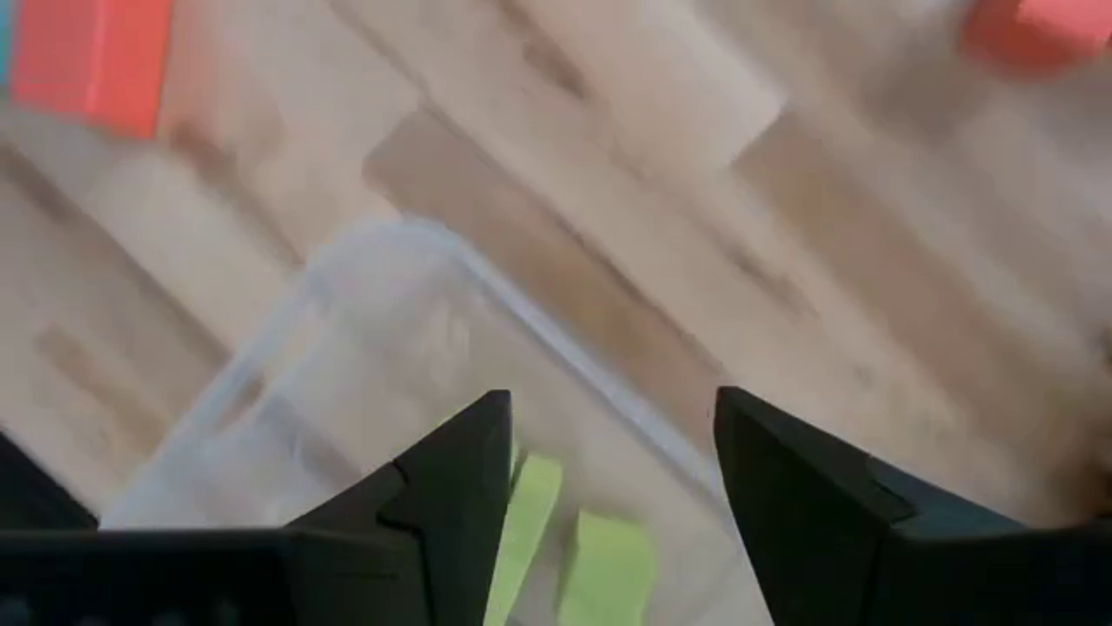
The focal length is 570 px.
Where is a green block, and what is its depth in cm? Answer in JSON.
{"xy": [612, 567], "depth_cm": 22.1}
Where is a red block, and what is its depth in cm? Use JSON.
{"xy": [91, 42], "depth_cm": 18.8}
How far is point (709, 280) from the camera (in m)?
0.220
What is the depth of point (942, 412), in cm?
22.2
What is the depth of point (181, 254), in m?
0.225
